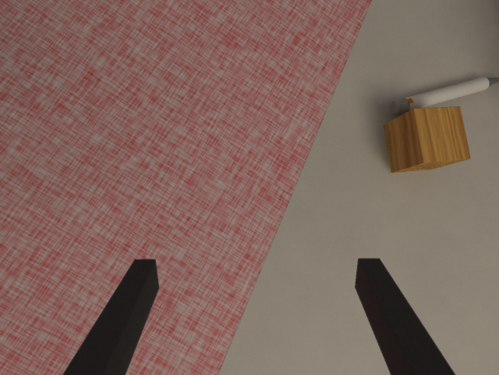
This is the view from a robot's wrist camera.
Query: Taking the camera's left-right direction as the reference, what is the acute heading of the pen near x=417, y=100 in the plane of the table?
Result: about 18°
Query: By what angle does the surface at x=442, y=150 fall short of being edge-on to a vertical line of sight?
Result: about 90°
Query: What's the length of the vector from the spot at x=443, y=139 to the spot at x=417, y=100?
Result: about 1.9 inches
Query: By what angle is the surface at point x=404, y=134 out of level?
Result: about 90°
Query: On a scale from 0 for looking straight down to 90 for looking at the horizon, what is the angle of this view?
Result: about 14°
